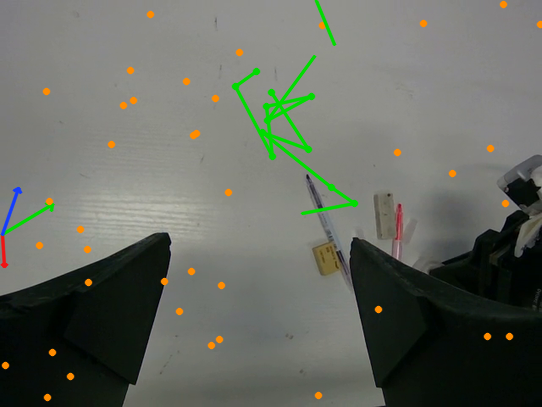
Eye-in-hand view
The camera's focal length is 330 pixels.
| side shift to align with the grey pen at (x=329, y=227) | right: 2.8 inches |
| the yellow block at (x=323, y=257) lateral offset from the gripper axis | right: 2.5 inches |
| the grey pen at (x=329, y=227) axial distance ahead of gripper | 5.5 inches |
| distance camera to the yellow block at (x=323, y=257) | 14.4 inches |
